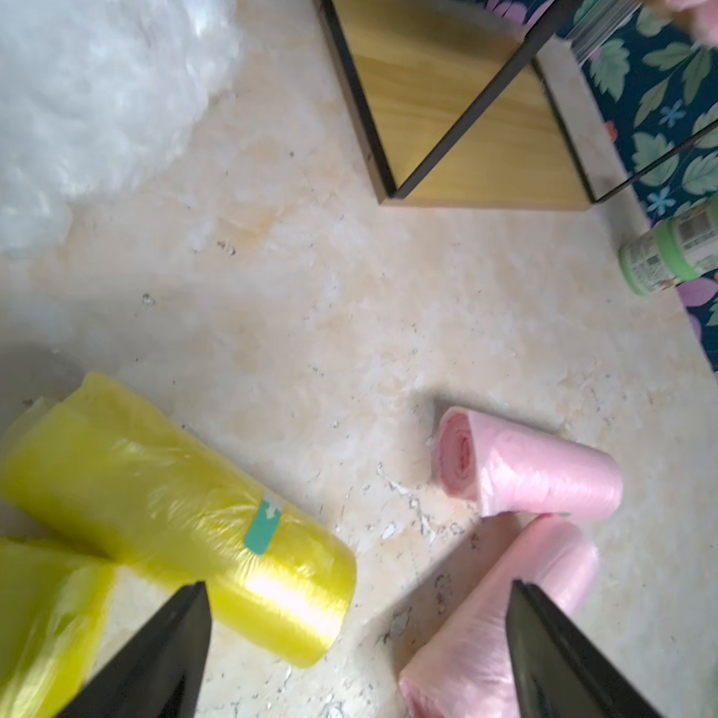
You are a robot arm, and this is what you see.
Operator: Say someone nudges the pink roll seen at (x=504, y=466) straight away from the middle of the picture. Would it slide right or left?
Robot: right
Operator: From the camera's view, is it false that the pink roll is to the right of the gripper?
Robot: no
